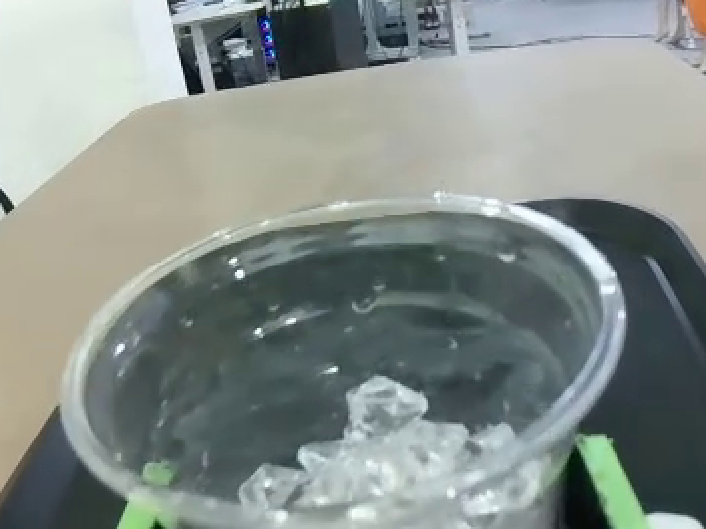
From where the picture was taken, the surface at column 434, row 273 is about 14.4 cm away.
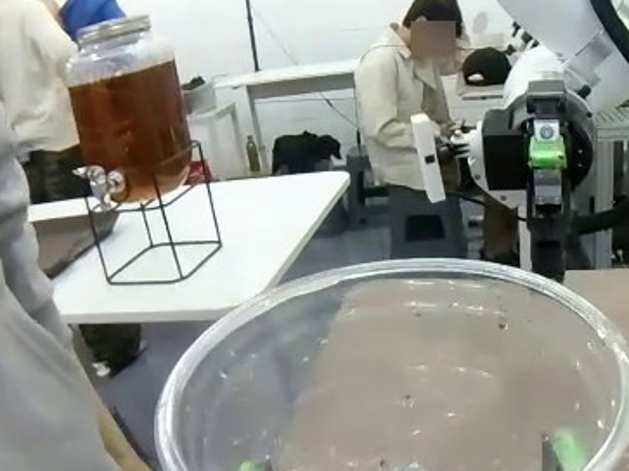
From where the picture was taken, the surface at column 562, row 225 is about 46.1 cm away.
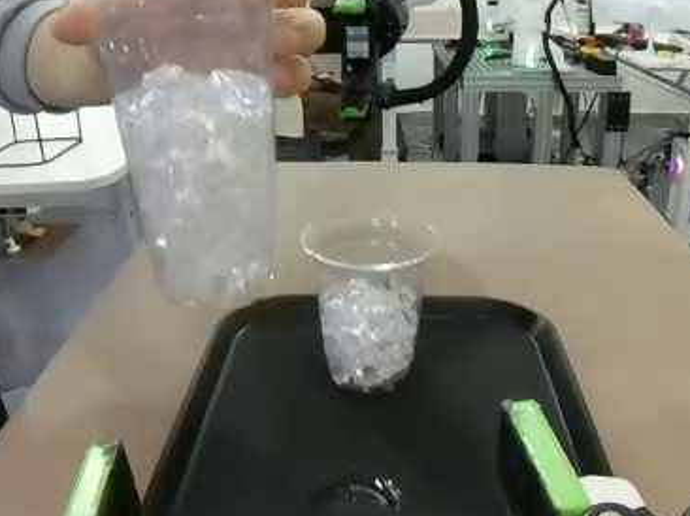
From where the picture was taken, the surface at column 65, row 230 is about 283.6 cm away.
